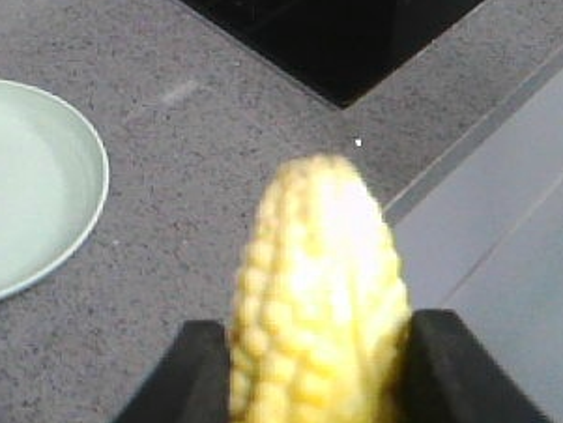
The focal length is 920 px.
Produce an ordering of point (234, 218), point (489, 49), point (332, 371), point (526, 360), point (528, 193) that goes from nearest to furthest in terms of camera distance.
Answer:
point (332, 371)
point (234, 218)
point (489, 49)
point (528, 193)
point (526, 360)

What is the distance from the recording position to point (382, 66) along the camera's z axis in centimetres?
74.3

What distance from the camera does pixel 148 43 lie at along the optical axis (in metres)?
0.74

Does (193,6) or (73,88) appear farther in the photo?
(193,6)

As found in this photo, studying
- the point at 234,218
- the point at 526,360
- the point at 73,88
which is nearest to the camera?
the point at 234,218

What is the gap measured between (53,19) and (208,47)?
0.425 ft

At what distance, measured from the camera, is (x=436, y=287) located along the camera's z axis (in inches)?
37.10

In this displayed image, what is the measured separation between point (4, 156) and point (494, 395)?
0.60 m

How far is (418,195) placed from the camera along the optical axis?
2.290 ft

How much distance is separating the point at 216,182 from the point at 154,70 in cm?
12.5

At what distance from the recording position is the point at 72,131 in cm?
65.8

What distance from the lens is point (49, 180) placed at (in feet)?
2.10

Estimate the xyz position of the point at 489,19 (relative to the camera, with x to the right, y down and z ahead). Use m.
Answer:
(0.182, -0.168, 0.794)

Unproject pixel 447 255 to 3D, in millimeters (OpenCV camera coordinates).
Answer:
(163, 43, 904)

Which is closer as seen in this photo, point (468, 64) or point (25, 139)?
point (25, 139)

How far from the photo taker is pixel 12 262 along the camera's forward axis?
59.8cm

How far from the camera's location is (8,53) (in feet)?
2.39

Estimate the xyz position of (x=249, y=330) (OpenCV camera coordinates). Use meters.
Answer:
(-0.004, 0.015, 0.115)

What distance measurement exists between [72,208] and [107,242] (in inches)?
1.30

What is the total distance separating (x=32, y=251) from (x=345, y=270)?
516 millimetres

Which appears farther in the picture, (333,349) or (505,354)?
(505,354)

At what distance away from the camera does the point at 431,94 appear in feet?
2.39

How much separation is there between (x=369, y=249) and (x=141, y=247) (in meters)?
0.51
